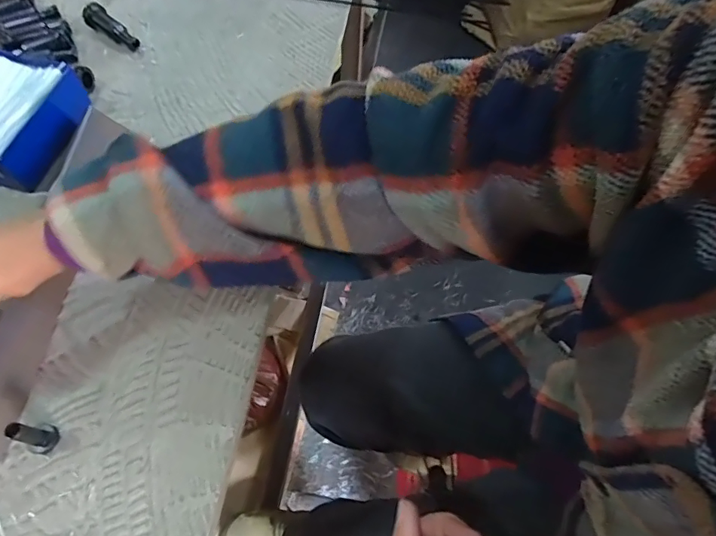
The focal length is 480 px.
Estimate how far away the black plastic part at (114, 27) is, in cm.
48.6
